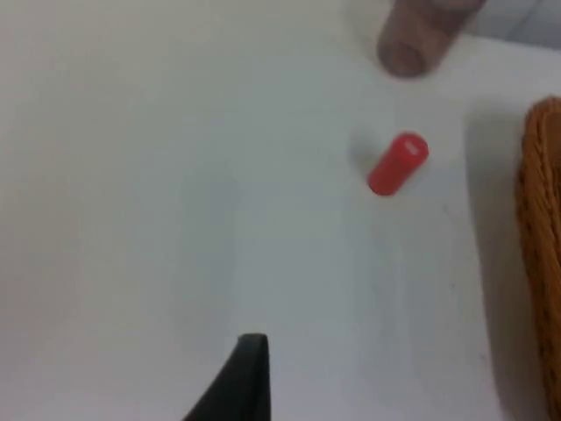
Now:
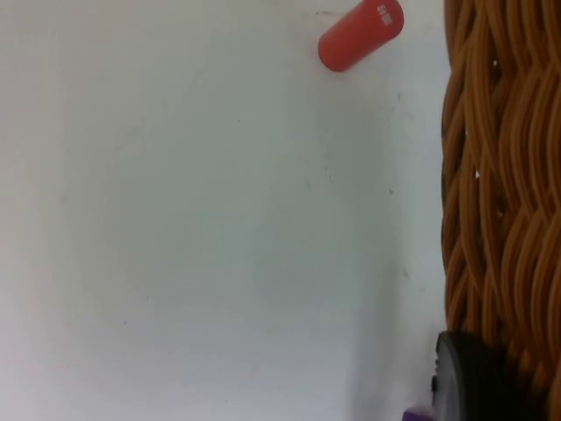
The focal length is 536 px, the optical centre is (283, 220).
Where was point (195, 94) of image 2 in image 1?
[275, 231]
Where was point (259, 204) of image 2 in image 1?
[338, 310]
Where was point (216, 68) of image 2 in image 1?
[290, 210]
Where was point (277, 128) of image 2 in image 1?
[344, 247]
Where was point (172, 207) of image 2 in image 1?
[267, 320]
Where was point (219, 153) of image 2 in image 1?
[299, 272]
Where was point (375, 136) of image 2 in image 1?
[430, 243]
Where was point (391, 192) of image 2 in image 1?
[455, 288]
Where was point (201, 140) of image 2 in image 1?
[284, 265]
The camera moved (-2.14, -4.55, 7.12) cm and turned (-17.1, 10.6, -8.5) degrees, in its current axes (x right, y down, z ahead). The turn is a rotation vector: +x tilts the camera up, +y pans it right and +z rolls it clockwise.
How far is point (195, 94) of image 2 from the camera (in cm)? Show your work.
Same point in image 1: (275, 231)
Lens distortion: small
Corrected for the turn = (275, 231) rotated by (17.1, -10.6, 8.5) degrees = (182, 57)
Parallax in y = 57 - 94 = -37 px
Pixels from centre = 57 - 220 = -163 px
Depth = (focal length * move down - pixels from centre * move ahead) / parallax = (536 * (-4.55) - (-163) * 7.12) / (-37) = (-2438.8 - (-1160.56)) / (-37) = -1278.24 / (-37) = 34.5 cm
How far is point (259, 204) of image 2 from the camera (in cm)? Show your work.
Same point in image 1: (338, 310)
Lens distortion: small
Corrected for the turn = (338, 310) rotated by (17.1, -10.6, 8.5) degrees = (236, 149)
Parallax in y = 149 - 204 = -55 px
Pixels from centre = 149 - 220 = -71 px
Depth = (focal length * move down - pixels from centre * move ahead) / parallax = (536 * (-4.55) - (-71) * 7.12) / (-55) = (-2438.8 - (-505.52)) / (-55) = -1933.28 / (-55) = 35.2 cm
